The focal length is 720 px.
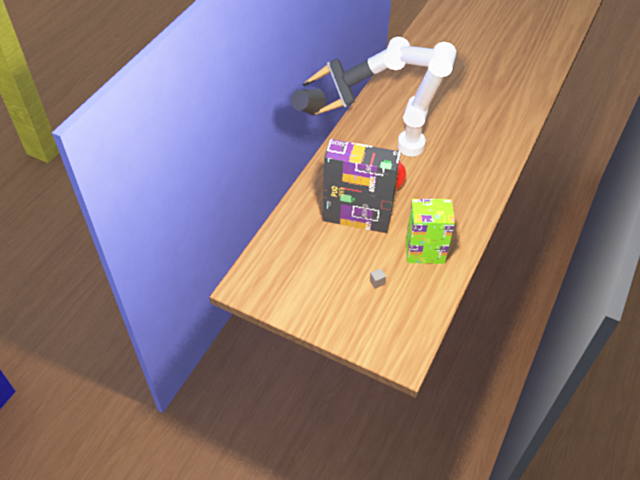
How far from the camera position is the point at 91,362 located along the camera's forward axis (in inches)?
97.06

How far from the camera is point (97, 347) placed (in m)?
2.502

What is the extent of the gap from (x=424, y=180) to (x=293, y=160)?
0.840m

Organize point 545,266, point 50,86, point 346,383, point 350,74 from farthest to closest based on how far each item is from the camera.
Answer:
point 50,86
point 545,266
point 346,383
point 350,74

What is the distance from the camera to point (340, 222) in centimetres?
172.7

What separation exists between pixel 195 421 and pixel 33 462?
1.673 ft

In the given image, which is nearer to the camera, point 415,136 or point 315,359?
point 415,136

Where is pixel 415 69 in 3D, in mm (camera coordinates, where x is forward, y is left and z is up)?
(2105, -280, 499)

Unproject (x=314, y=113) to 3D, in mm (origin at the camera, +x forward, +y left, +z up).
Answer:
(1865, 14, 328)

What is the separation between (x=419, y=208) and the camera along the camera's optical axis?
1571 mm

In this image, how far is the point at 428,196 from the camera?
70.66 inches

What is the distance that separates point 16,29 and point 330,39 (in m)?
1.993

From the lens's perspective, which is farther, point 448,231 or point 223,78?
point 223,78

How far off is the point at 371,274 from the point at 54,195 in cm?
181.5

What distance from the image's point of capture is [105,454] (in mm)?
2264

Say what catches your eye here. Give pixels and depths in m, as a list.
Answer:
- cup [308, 100]: 1.831 m
- block [377, 278]: 1.596 m

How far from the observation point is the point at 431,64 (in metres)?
1.647

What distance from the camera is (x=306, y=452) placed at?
89.56 inches
